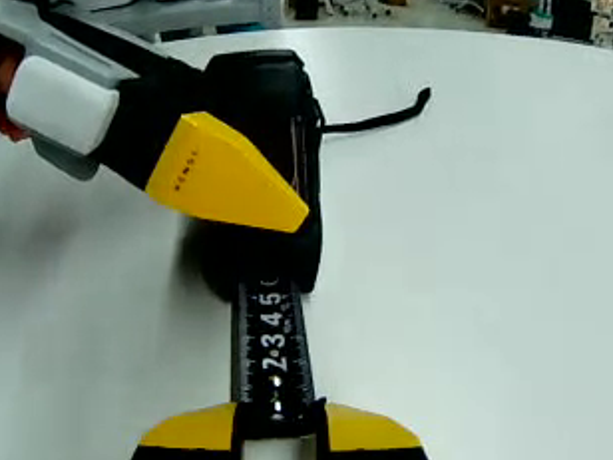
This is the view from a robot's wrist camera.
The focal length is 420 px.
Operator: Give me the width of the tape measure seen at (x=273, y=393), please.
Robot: around 25 mm
